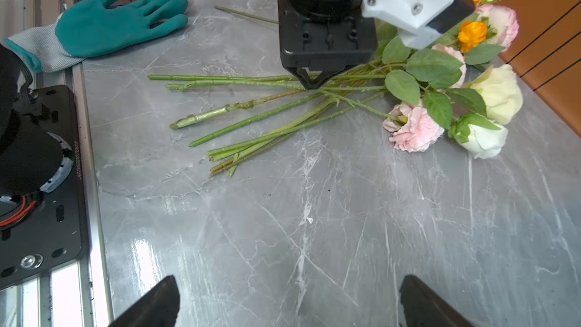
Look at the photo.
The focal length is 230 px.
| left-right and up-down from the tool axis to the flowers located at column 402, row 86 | right: 15 cm and up: 4 cm |
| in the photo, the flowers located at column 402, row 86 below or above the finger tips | above |
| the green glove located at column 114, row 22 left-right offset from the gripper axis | left: 25 cm |
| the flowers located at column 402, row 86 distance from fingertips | 29 cm |
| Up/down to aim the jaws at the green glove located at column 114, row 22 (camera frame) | up |
